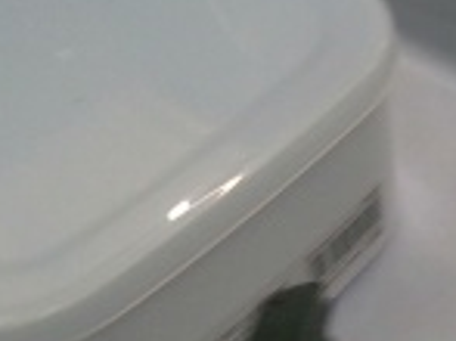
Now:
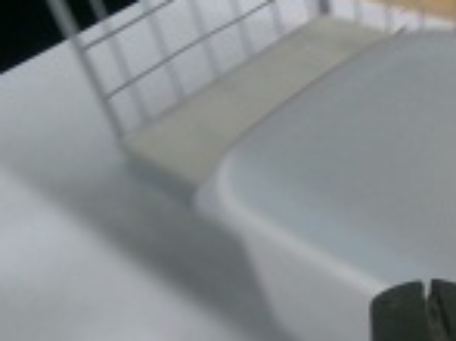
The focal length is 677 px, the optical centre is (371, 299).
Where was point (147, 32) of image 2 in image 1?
out of view
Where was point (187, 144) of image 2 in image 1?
out of view
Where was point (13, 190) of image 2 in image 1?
out of view
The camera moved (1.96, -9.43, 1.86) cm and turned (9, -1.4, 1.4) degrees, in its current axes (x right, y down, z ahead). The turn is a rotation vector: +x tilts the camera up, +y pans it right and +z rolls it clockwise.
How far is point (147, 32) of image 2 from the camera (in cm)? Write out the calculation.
Match in image 1: out of view, so can't triangulate
Estimated depth ≈ 46.1 cm
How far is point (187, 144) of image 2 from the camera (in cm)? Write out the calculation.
Match in image 1: out of view, so can't triangulate
Estimated depth ≈ 33.6 cm
